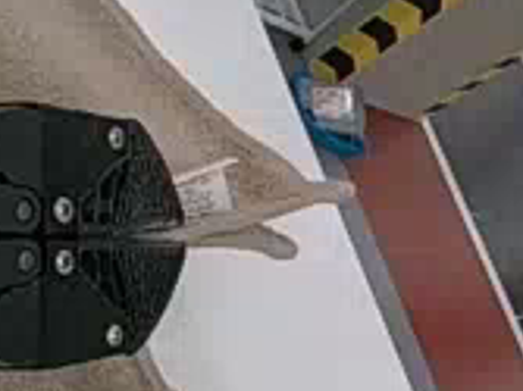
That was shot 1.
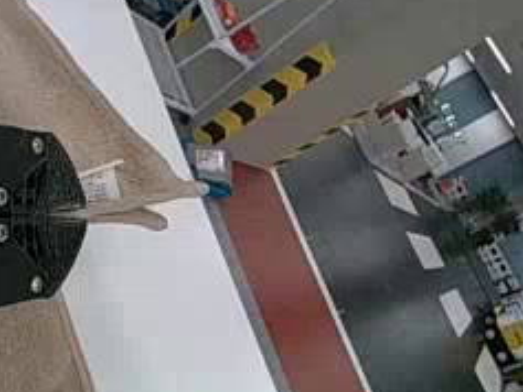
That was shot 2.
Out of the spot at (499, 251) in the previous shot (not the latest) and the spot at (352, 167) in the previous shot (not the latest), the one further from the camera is the spot at (499, 251) in the previous shot (not the latest).
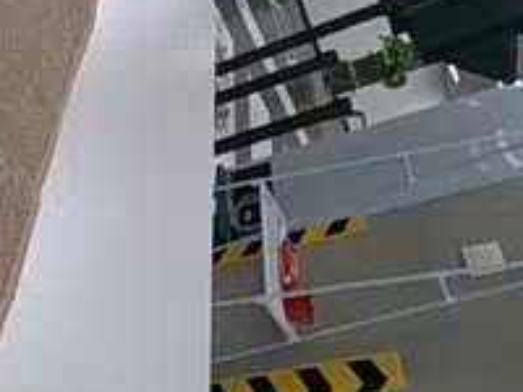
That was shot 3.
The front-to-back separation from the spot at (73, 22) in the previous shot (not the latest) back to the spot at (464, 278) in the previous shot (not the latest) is 8.64 metres.
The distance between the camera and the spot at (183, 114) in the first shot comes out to 0.42 metres.
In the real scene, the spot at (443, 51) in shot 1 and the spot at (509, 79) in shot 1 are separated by 2.98 metres, point to point.
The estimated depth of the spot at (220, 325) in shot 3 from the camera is 2.35 metres.
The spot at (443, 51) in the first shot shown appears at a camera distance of 2.54 metres.
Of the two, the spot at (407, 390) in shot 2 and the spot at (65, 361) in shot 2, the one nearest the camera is the spot at (65, 361) in shot 2.
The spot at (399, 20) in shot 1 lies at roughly 2.30 metres from the camera.
